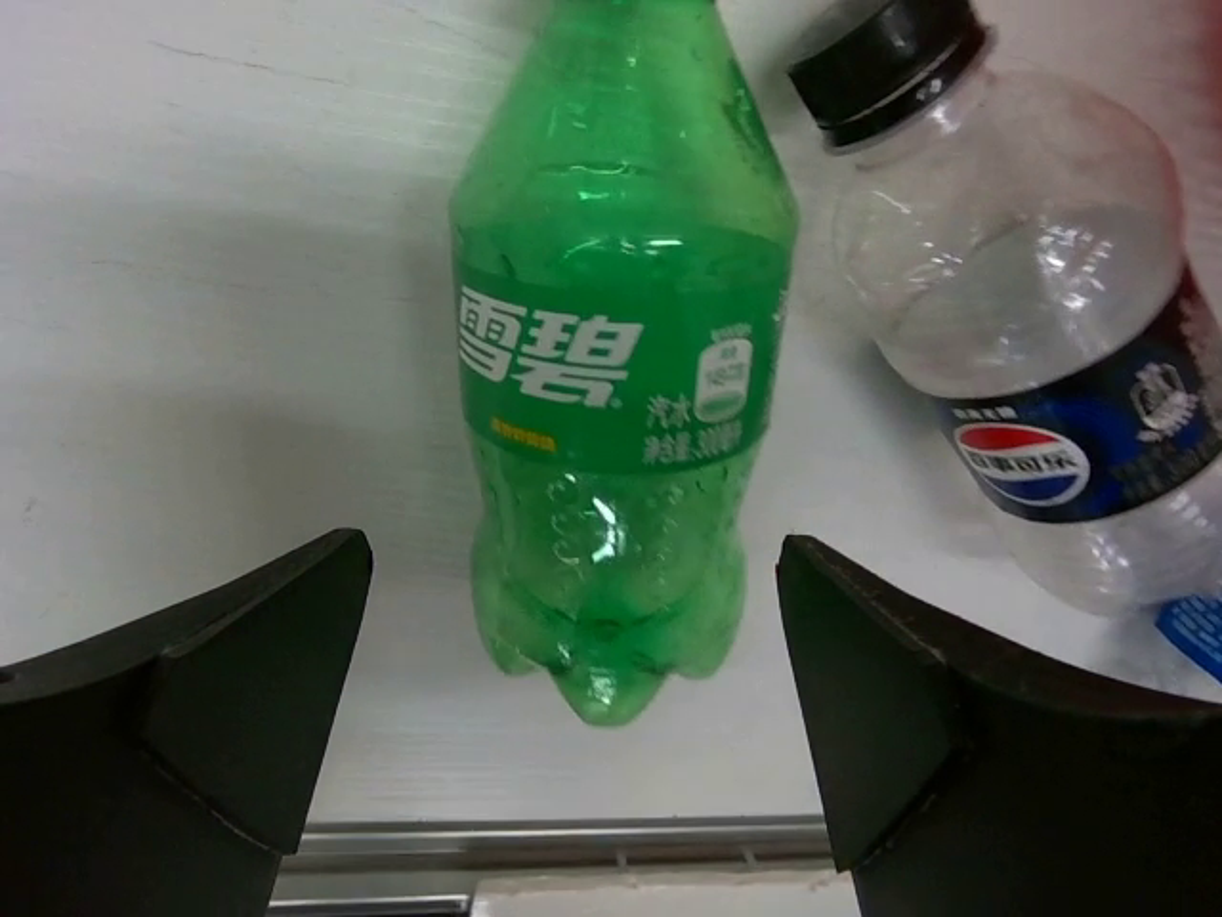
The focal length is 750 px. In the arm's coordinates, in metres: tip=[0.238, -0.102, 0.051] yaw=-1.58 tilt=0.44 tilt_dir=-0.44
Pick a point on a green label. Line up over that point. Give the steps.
Green label: at (604, 383)
Going straight down, the gripper lands at: (569, 550)
Offset right in the picture ≈ 0.004 m
Offset up in the picture ≈ 0.042 m
Picture right, in the arm's axes = (cos(yaw), sin(yaw)) = (cos(-1.58), sin(-1.58)) = (-0.009, -1.000)
Picture up, in the arm's axes = (-sin(yaw), cos(yaw)) = (1.000, -0.009)
Move = offset right × picture right + offset up × picture up = 0.004 × (-0.009, -1.000) + 0.042 × (1.000, -0.009) = (0.042, -0.004) m
New position = tip + move = (0.238, -0.102) + (0.042, -0.004) = (0.280, -0.106) m
Length of the move = √(0.042² + (-0.004)²) = 0.042 m
Already lined up (within 0.02 m)? 0.042 ≥ 0.02, so no
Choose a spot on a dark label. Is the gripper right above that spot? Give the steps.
Dark label: at (1089, 447)
Going straight down, the gripper lands at: (569, 550)
Offset right in the picture ≈ 0.102 m
Offset up in the picture ≈ 0.020 m
Picture right, in the arm's axes = (cos(yaw), sin(yaw)) = (cos(-1.58), sin(-1.58)) = (-0.009, -1.000)
Picture up, in the arm's axes = (-sin(yaw), cos(yaw)) = (1.000, -0.009)
Move = offset right × picture right + offset up × picture up = 0.102 × (-0.009, -1.000) + 0.020 × (1.000, -0.009) = (0.019, -0.102) m
New position = tip + move = (0.238, -0.102) + (0.019, -0.102) = (0.257, -0.204) m
Length of the move = √(0.019² + (-0.102)²) = 0.104 m
Lined up (within 0.02 m)? 0.104 ≥ 0.02, so no
